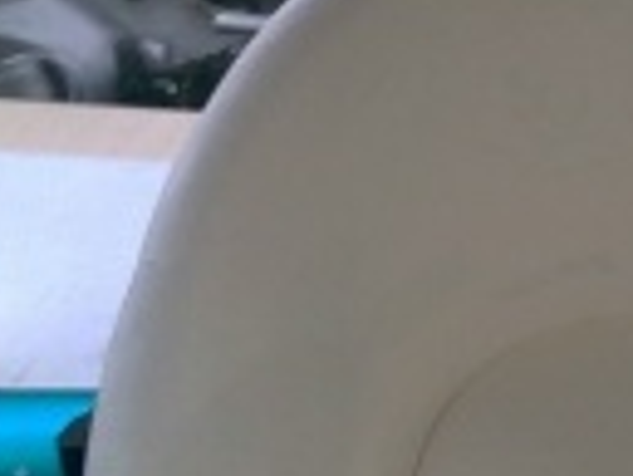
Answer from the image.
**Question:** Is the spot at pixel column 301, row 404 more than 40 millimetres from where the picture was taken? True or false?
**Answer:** true

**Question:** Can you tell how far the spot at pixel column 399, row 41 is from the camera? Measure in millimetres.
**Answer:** The camera is 86 millimetres from the spot at pixel column 399, row 41.

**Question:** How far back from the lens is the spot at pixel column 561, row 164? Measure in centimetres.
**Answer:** Approximately 9.8 centimetres.

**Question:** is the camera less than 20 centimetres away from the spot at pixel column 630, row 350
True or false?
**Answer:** true

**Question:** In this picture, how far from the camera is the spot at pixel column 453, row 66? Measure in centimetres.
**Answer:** Estimated at 8.9 centimetres.

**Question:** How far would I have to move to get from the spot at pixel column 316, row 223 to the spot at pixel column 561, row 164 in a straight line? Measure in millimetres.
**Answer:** It comes to 25 millimetres.

